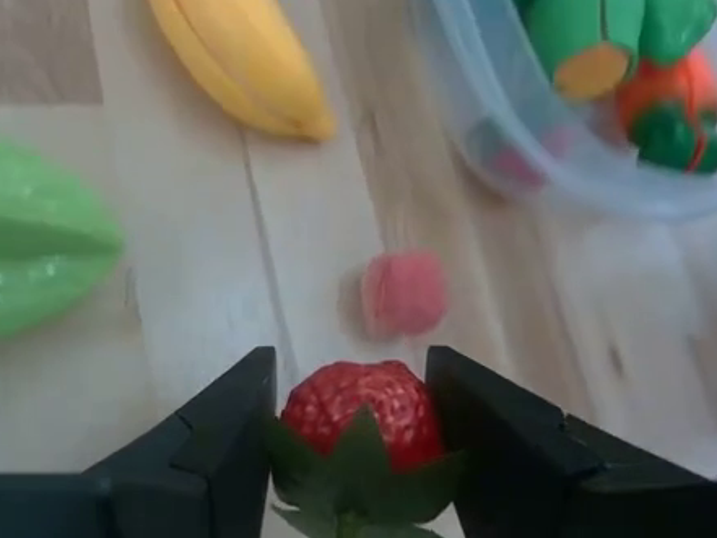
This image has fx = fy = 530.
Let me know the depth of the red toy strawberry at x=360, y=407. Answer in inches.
3.4 in.
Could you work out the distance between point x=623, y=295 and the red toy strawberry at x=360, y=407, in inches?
8.0 in.
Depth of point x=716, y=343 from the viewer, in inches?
10.8 in.
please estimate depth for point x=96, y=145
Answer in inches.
5.9 in.
